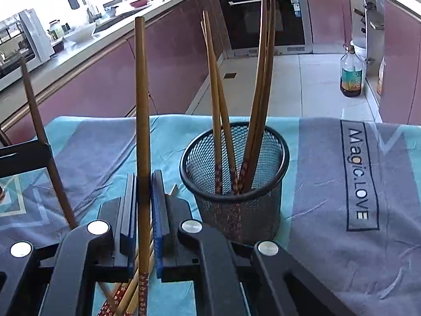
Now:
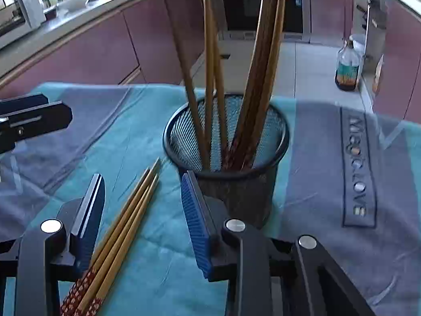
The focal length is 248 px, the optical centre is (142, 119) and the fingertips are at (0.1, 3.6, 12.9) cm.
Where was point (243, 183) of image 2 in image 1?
[250, 203]
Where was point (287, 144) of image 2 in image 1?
[287, 162]
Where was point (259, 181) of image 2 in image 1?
[265, 198]
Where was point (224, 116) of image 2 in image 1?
[231, 142]
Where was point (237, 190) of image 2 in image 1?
[246, 208]
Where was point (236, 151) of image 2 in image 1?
[245, 174]
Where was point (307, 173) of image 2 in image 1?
[312, 186]
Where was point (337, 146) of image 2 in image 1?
[338, 157]
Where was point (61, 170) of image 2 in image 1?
[84, 200]
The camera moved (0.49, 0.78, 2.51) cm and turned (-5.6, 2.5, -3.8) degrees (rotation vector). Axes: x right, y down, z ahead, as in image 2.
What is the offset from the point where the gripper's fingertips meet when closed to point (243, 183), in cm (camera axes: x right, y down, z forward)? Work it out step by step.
Match in image 1: (250, 203)
Lens distortion: too large to triangulate
Depth by eye ≈ 12.9 cm
Right of the camera ≈ 5.7 cm
Down from the camera ≈ 3.6 cm
From the fingertips = (right, down, depth) - fingertips = (5.7, 3.6, 12.9) - (0.1, 3.6, 12.9) = (5.6, 0.0, 0.0) cm
Would the fingertips close on that exact spot? no
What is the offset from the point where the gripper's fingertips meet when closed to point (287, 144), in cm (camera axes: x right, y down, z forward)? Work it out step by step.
Match in image 1: (287, 162)
Lens distortion: too large to triangulate
Depth by eye ≈ 12.8 cm
Right of the camera ≈ 8.6 cm
Down from the camera ≈ 1.4 cm
From the fingertips = (right, down, depth) - fingertips = (8.6, 1.4, 12.8) - (0.1, 3.6, 12.9) = (8.5, -2.2, -0.1) cm
Would the fingertips close on that exact spot? no
